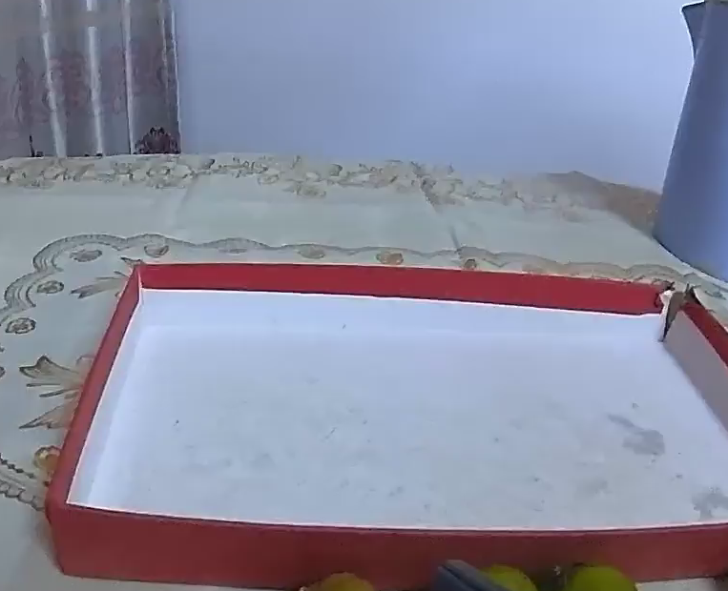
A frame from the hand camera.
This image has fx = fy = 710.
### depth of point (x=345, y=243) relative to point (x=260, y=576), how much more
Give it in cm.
~29 cm

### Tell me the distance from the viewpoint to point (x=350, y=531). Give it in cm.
~20 cm

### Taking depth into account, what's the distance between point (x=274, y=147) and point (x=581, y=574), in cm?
~121 cm

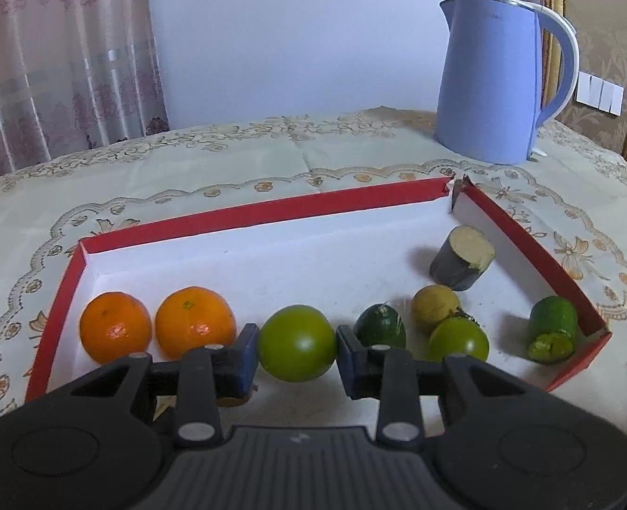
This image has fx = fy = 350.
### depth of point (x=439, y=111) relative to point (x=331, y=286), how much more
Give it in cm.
~22 cm

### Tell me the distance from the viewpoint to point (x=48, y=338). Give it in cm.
~15 cm

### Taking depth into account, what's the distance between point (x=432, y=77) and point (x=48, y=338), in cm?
~109 cm

